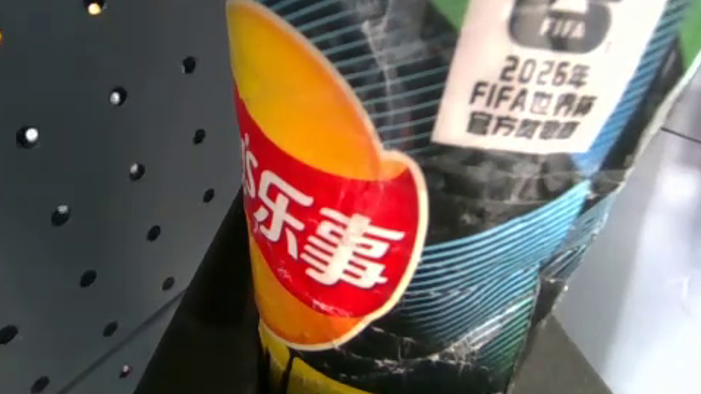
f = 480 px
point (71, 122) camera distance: 5in
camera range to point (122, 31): 5in
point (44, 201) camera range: 5in
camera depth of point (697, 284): 12in
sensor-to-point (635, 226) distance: 14in
